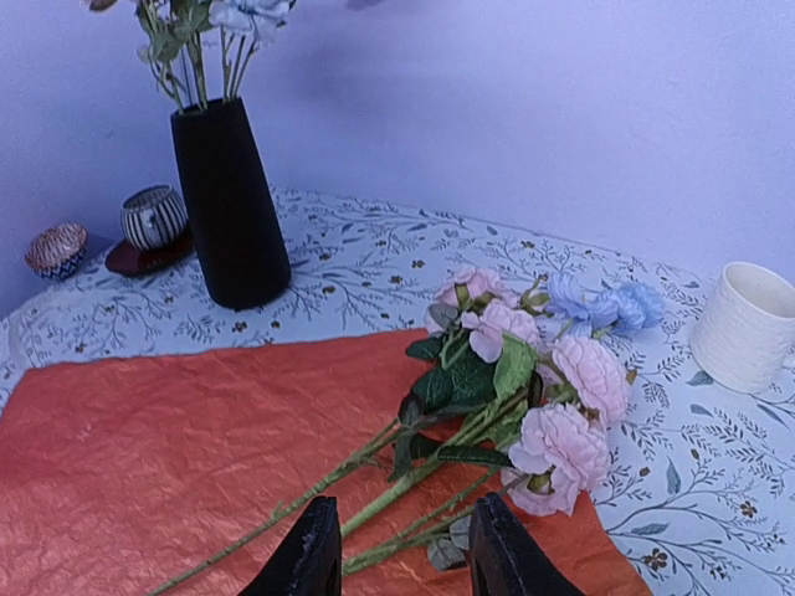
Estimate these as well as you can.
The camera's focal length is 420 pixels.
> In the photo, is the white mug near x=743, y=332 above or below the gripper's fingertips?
Above.
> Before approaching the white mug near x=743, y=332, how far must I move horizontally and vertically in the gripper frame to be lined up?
285mm right, 55mm down.
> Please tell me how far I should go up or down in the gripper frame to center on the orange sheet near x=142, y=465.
148mm down.
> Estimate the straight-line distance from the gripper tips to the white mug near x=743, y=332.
About 335mm.
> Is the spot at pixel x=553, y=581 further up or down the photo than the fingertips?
Down.
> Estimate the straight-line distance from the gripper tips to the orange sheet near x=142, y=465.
About 280mm.
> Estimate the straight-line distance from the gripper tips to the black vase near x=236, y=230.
About 353mm.
